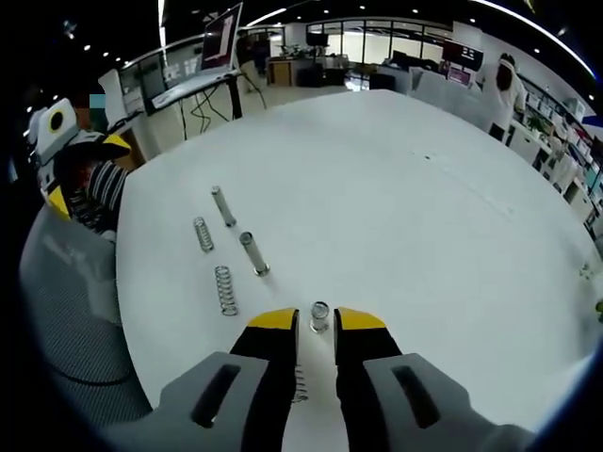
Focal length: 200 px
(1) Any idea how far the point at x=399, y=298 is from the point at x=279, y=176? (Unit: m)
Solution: ~0.248 meters
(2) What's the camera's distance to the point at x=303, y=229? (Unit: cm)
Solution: ~24.0 centimeters
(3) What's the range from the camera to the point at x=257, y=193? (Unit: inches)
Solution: ~11.3 inches
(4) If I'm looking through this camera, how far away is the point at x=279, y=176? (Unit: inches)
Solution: ~12.3 inches
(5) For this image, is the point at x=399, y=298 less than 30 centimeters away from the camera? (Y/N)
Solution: Y
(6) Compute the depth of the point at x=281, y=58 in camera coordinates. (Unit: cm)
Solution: ~353.7 centimeters
